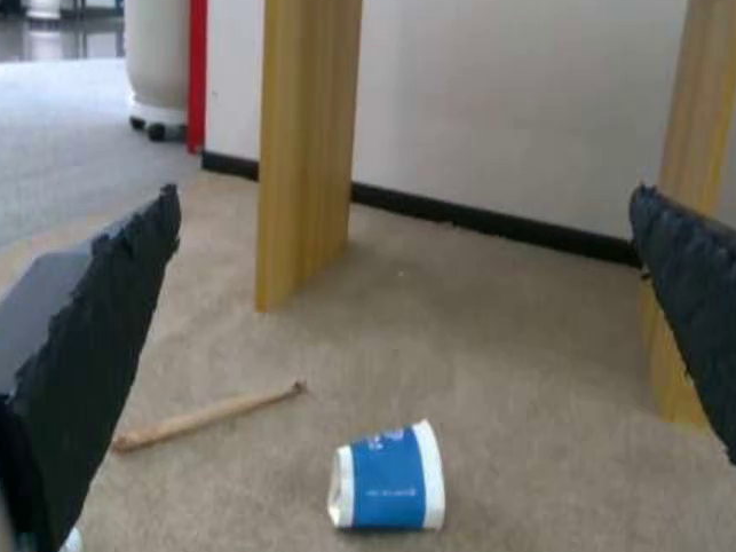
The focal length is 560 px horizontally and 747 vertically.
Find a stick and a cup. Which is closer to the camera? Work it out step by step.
Stick: at (207, 416), depth ≈ 71.3 cm
Cup: at (387, 478), depth ≈ 59.2 cm
Compare the depths: 59.2 < 71.3
Answer: cup
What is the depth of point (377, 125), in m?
1.558
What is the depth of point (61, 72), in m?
3.249
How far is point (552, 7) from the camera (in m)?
1.381
